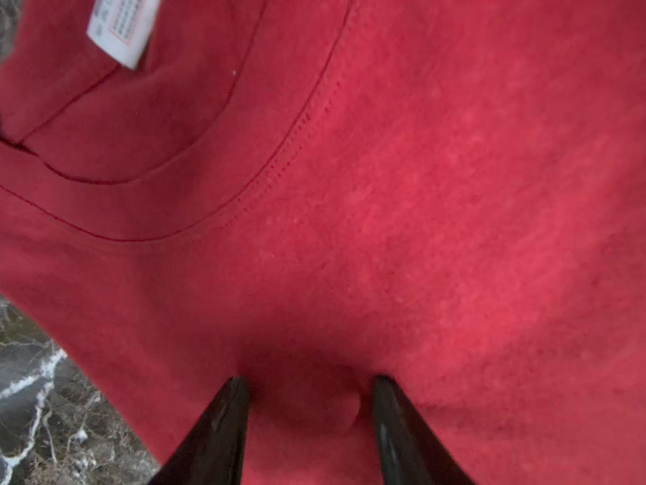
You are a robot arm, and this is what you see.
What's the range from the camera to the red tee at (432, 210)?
approx. 81 mm
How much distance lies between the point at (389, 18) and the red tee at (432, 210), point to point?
approx. 50 mm
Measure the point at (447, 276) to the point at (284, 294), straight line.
approx. 54 mm
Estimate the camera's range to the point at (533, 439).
approx. 90 mm
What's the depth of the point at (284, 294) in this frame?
approx. 98 mm
